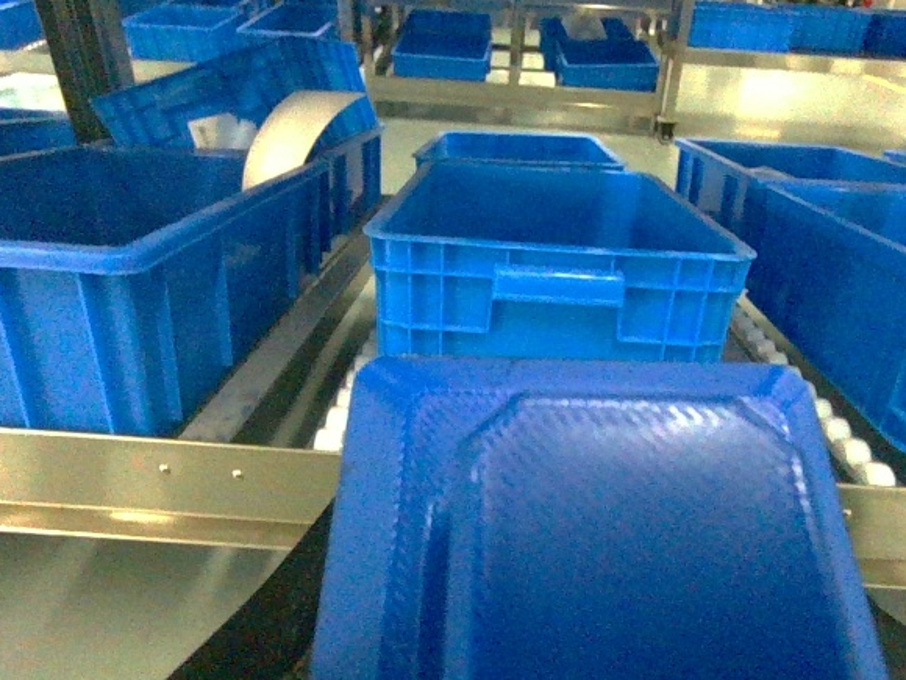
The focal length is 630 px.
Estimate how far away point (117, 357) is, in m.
0.453
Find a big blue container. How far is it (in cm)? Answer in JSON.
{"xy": [502, 261], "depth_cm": 49.5}
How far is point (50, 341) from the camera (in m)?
0.445
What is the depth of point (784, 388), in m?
0.079
